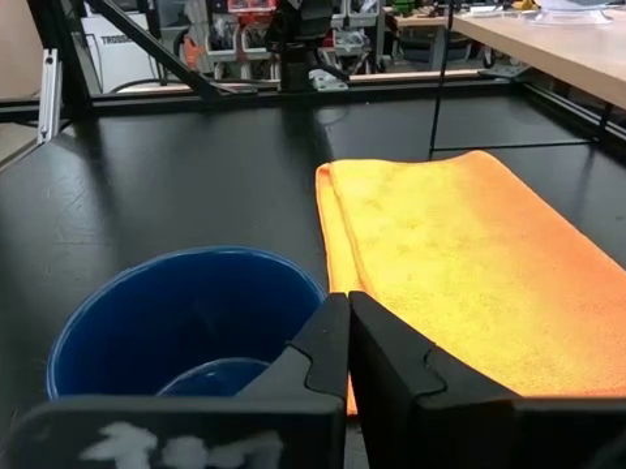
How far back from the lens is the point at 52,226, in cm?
40.4 cm.
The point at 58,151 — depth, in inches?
22.2 in.
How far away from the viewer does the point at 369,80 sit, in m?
0.742 m.
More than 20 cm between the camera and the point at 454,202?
Yes.
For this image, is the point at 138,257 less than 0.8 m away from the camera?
Yes.
